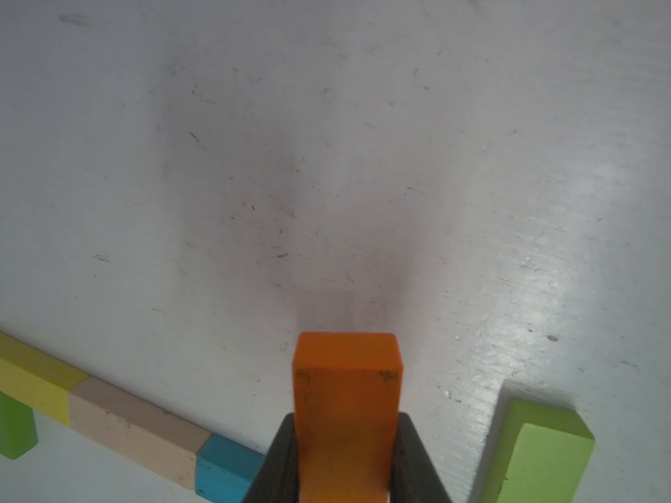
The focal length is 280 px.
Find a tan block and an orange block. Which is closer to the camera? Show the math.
Tan block: pixel (160, 441), depth ~ 15.0 cm
Orange block: pixel (347, 367), depth ~ 6.8 cm
Comparison: 6.8 < 15.0
Closer: orange block
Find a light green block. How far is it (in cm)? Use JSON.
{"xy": [546, 442], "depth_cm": 9.8}
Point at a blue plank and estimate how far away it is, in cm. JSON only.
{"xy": [227, 465], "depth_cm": 14.3}
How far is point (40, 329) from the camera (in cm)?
16.9
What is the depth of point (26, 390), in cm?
16.5
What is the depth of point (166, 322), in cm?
14.2
